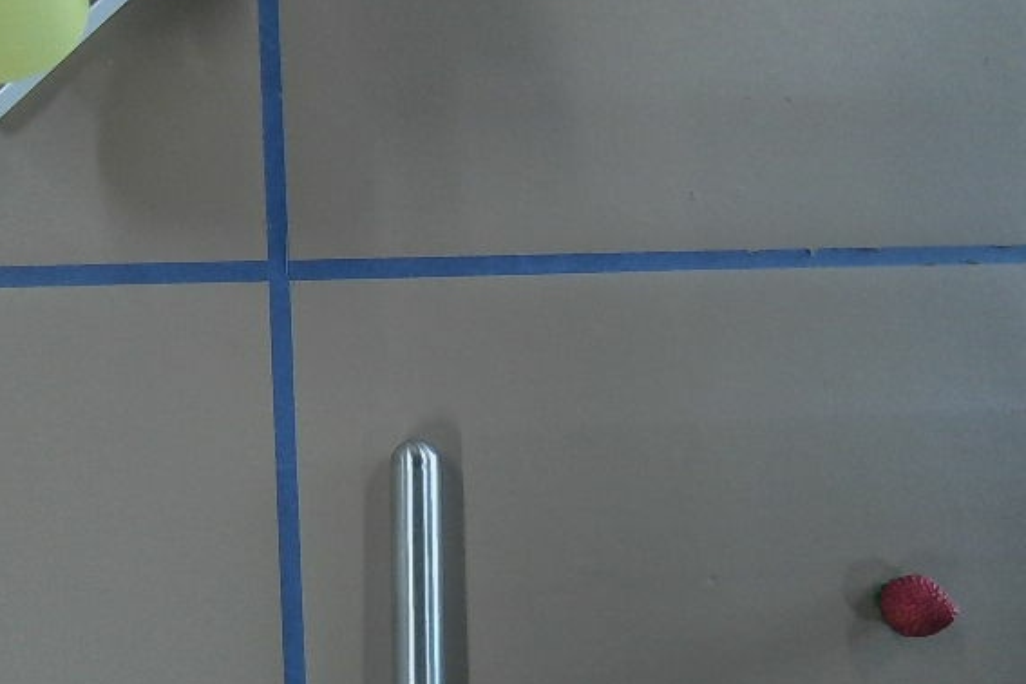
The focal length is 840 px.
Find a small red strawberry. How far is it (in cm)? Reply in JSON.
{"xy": [920, 608], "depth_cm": 40.3}
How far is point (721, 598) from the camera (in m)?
0.417
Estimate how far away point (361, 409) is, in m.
0.401
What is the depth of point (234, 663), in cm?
39.2
